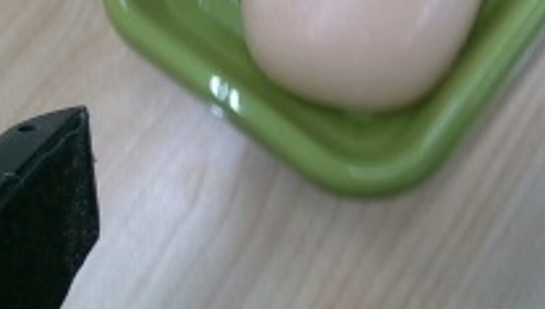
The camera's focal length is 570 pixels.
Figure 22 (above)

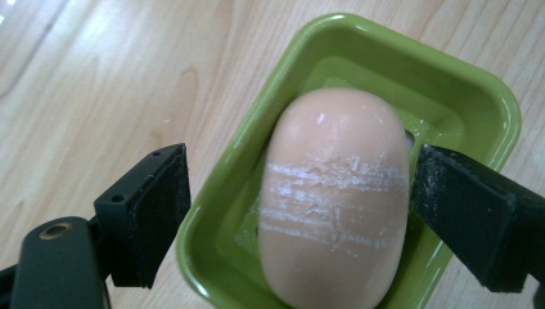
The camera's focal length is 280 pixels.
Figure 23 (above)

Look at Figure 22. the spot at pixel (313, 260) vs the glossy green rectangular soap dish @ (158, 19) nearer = the glossy green rectangular soap dish @ (158, 19)
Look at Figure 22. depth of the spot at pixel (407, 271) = 16 cm
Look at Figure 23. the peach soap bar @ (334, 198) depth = 9 cm
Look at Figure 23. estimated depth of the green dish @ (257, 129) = 12 cm
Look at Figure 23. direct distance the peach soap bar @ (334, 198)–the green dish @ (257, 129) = 5 cm
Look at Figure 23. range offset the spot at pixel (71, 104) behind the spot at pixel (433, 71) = 6 cm
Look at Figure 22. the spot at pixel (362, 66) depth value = 12 cm
